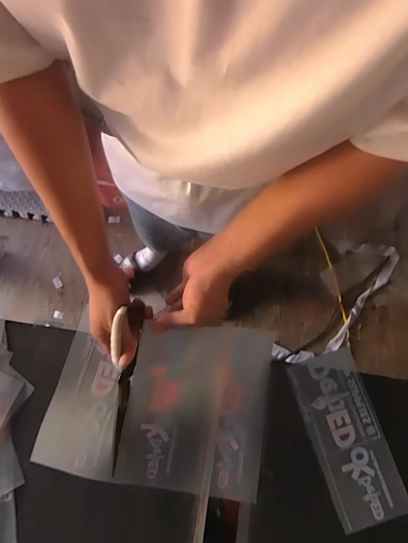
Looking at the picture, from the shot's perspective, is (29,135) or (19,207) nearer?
(29,135)

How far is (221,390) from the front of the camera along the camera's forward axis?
1.649 ft

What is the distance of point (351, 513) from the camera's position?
0.474 metres

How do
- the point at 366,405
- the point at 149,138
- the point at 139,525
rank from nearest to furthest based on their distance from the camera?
the point at 149,138, the point at 139,525, the point at 366,405

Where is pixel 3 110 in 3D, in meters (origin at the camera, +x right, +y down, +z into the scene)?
(-0.192, -0.154, 0.329)

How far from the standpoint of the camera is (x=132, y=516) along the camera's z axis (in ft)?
1.507

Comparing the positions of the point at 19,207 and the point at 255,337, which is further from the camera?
the point at 19,207

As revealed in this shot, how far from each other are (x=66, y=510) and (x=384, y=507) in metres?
0.437

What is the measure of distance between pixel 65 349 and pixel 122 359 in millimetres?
155

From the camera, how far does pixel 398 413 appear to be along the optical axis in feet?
1.972

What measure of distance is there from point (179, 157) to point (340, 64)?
0.529ft

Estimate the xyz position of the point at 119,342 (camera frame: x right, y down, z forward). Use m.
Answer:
(-0.104, 0.088, 0.423)

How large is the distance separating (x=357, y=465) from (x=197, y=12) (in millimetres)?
561

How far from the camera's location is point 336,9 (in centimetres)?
17.8

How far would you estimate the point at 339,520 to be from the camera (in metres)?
0.468

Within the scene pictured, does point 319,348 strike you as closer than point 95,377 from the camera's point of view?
No

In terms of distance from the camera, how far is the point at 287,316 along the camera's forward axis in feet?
4.268

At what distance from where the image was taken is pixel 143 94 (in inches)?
11.64

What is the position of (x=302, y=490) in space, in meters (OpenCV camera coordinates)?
(0.137, 0.304, 0.476)

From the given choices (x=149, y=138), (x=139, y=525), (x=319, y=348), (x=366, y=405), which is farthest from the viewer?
(x=319, y=348)

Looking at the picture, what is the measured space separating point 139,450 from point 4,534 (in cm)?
21.5

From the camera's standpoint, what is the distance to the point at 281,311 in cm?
130.9

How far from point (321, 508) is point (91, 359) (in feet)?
1.262
